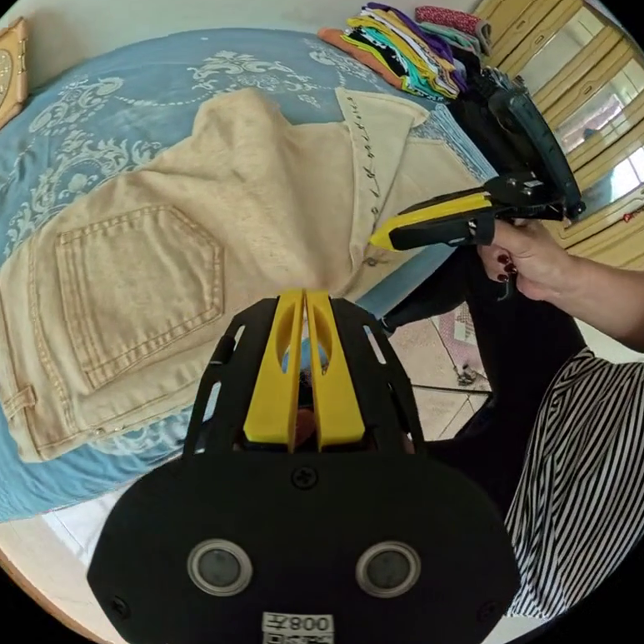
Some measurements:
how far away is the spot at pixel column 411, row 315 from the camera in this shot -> I'd estimate 632 mm.
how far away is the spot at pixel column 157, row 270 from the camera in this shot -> I'd estimate 170 mm.
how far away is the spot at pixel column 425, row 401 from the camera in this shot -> I'd estimate 891 mm.
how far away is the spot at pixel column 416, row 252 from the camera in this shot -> I'd estimate 293 mm.
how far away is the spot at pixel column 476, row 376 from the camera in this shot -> I'd estimate 991 mm.
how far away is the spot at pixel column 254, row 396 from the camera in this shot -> I'd estimate 72 mm.
